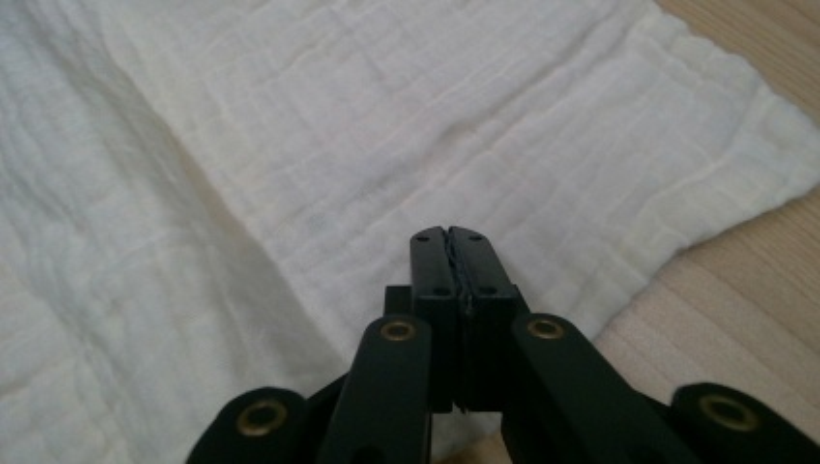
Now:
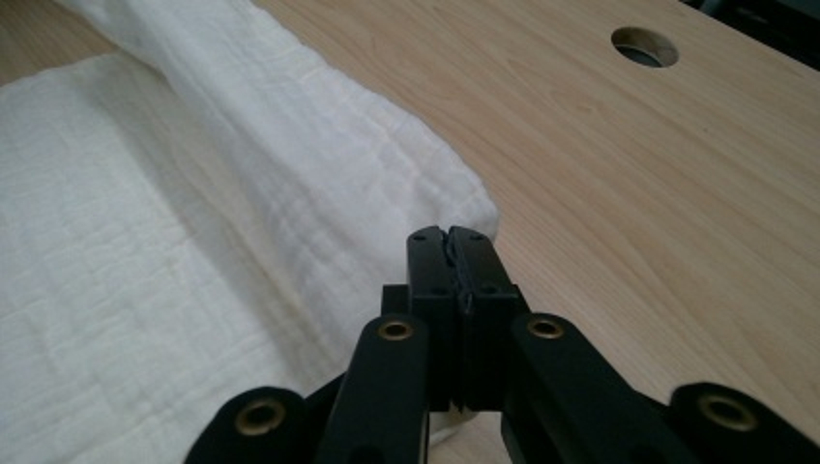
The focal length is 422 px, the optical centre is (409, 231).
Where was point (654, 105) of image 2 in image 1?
out of view
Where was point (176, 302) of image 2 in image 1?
[201, 96]
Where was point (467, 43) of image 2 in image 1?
out of view
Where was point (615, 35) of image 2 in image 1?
out of view
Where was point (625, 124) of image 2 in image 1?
out of view
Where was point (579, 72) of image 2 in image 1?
out of view
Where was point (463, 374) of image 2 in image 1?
on the gripper
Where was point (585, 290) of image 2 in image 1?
[743, 57]
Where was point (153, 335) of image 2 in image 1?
[178, 132]
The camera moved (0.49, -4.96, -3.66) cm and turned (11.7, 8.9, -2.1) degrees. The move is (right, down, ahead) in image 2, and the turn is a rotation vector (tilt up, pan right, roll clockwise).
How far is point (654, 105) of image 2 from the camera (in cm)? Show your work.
In image 1: out of view, so can't triangulate
Estimated depth ≈ 27.2 cm
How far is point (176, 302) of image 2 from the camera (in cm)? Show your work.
In image 1: (201, 96)
Lens distortion: small
Corrected for the turn = (201, 96) rotated by (-11.7, -8.9, 2.1) degrees = (128, 170)
Disparity in y = 170 - 302 = -132 px
Pixels from centre = 170 - 231 = -61 px
Depth = (focal length · move down - pixels from centre · move ahead) / disparity = (422 · (-4.96) - (-61) · (-3.66)) / (-132) = (-2093.12 - 223.26) / (-132) = -2316.38 / (-132) = 17.5 cm
